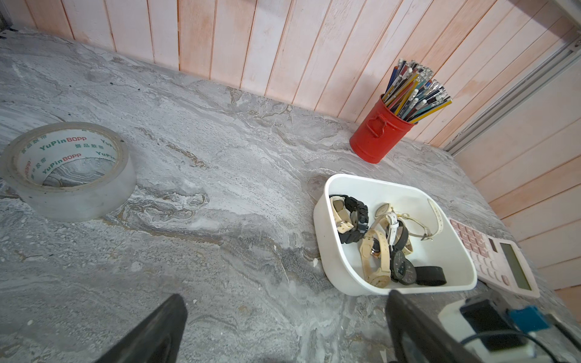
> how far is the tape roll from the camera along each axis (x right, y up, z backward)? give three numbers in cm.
(-25.5, 4.3, -22.5)
